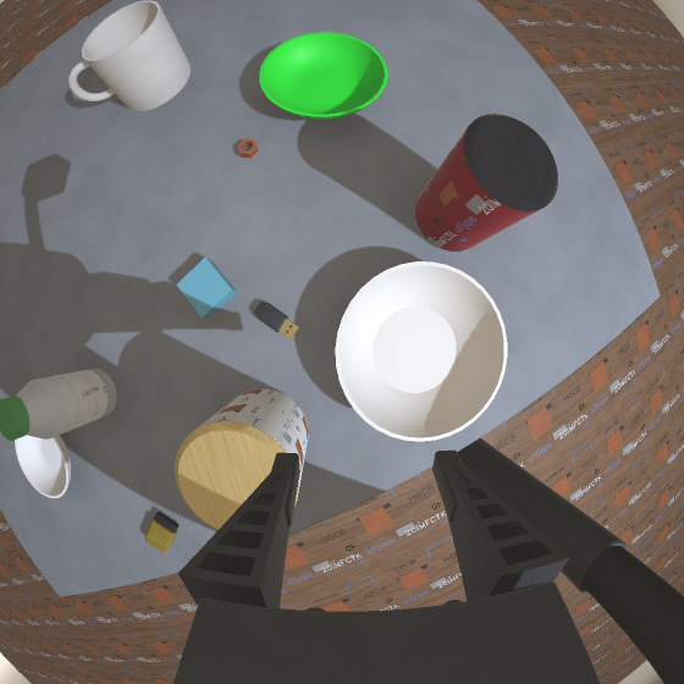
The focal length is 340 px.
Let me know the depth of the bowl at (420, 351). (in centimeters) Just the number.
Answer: 27.8
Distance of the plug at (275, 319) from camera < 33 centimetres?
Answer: yes
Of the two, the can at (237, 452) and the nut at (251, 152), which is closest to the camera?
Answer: can
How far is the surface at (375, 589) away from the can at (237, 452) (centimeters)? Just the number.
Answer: 128.0
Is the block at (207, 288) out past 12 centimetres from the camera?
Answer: yes
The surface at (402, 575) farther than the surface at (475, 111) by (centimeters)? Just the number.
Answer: 79.1
